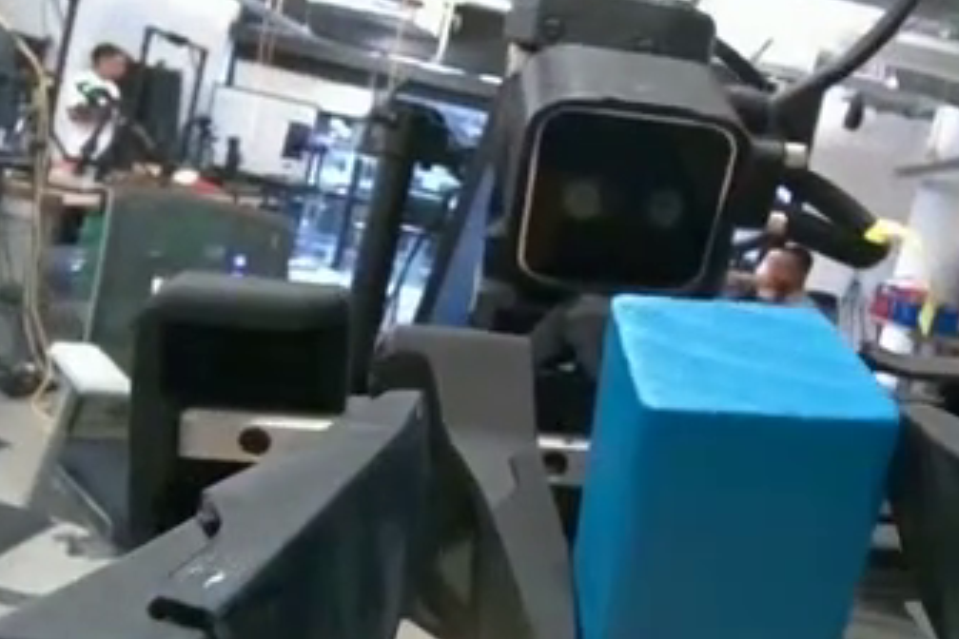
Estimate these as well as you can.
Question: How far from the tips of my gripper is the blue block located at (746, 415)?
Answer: Approximately 15 millimeters

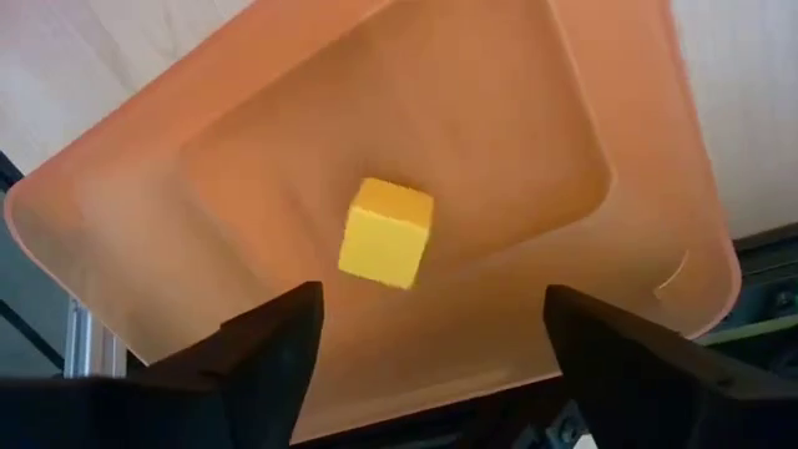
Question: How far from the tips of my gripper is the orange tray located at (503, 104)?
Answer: Approximately 84 millimeters

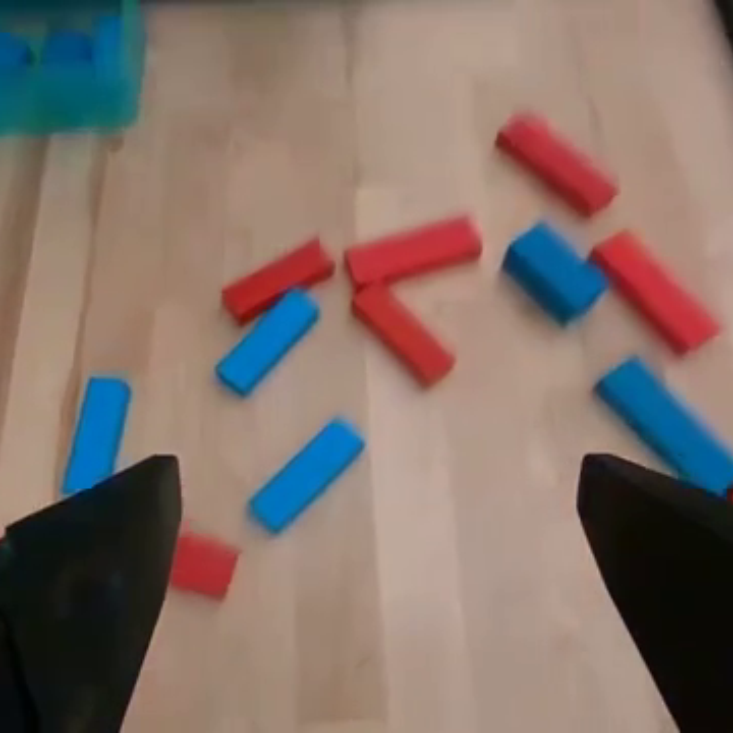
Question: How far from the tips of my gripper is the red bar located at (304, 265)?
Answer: Approximately 343 millimeters

